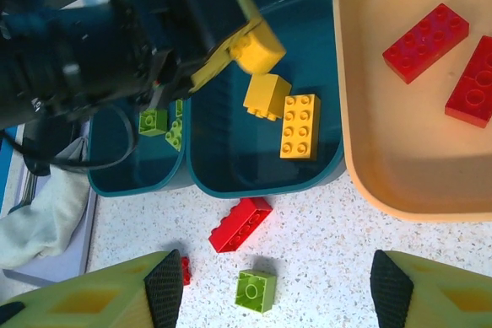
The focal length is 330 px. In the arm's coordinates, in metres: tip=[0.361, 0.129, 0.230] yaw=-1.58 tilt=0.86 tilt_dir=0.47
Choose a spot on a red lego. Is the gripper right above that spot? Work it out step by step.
Red lego: at (242, 223)
Spot straight below the gripper: (398, 247)
Gap right in the picture ≈ -0.137 m
Gap up in the picture ≈ 0.022 m
Picture right, in the arm's axes = (cos(yaw), sin(yaw)) = (cos(-1.58), sin(-1.58)) = (-0.009, -1.000)
Picture up, in the arm's axes = (-sin(yaw), cos(yaw)) = (1.000, -0.009)
Move = gap right × picture right + gap up × picture up = -0.137 × (-0.009, -1.000) + 0.022 × (1.000, -0.009) = (0.023, 0.137) m
Target = tip + move = (0.361, 0.129) + (0.023, 0.137) = (0.384, 0.266) m
Distance to move = √(0.023² + 0.137²) = 0.139 m
Lined up (within 0.02 m)? 0.139 ≥ 0.02, so no
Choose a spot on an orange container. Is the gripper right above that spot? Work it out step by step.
Orange container: at (363, 168)
Spot straight below the gripper: (398, 247)
Gap right in the picture ≈ -0.013 m
Gap up in the picture ≈ 0.061 m
Picture right, in the arm's axes = (cos(yaw), sin(yaw)) = (cos(-1.58), sin(-1.58)) = (-0.009, -1.000)
Picture up, in the arm's axes = (-sin(yaw), cos(yaw)) = (1.000, -0.009)
Move = gap right × picture right + gap up × picture up = -0.013 × (-0.009, -1.000) + 0.061 × (1.000, -0.009) = (0.061, 0.012) m
Target = tip + move = (0.361, 0.129) + (0.061, 0.012) = (0.422, 0.141) m
Distance to move = √(0.061² + 0.012²) = 0.062 m
Lined up (within 0.02 m)? 0.062 ≥ 0.02, so no
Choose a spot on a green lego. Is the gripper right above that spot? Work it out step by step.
Green lego: at (255, 290)
Spot straight below the gripper: (398, 247)
Gap right in the picture ≈ -0.133 m
Gap up in the picture ≈ -0.040 m
Picture right, in the arm's axes = (cos(yaw), sin(yaw)) = (cos(-1.58), sin(-1.58)) = (-0.009, -1.000)
Picture up, in the arm's axes = (-sin(yaw), cos(yaw)) = (1.000, -0.009)
Move = gap right × picture right + gap up × picture up = -0.133 × (-0.009, -1.000) + (-0.040) × (1.000, -0.009) = (-0.039, 0.133) m
Target = tip + move = (0.361, 0.129) + (-0.039, 0.133) = (0.322, 0.262) m
Distance to move = √((-0.039)² + 0.133²) = 0.139 m
Lined up (within 0.02 m)? 0.139 ≥ 0.02, so no
